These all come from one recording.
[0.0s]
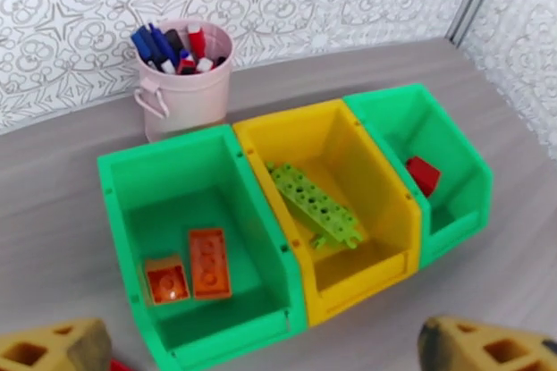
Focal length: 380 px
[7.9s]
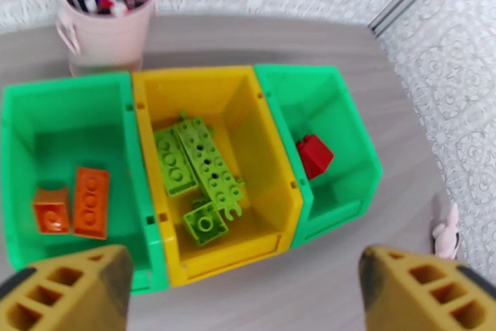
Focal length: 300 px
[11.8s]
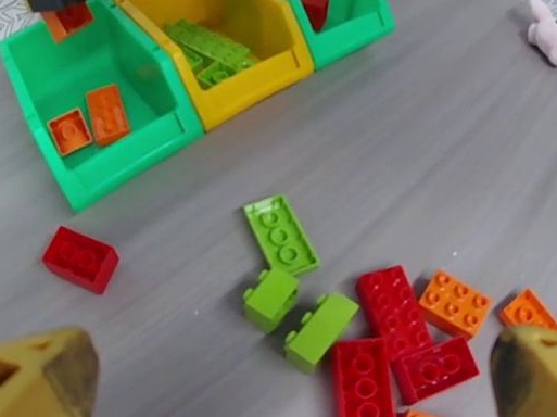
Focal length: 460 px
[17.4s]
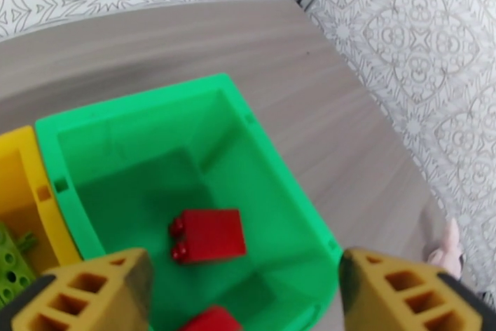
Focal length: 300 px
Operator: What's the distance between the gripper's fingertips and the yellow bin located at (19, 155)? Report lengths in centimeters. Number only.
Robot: 11.4
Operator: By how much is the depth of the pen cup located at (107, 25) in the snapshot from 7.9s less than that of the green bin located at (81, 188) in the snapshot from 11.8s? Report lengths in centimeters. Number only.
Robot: 9.1
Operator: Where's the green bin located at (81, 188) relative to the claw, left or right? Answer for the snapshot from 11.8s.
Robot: left
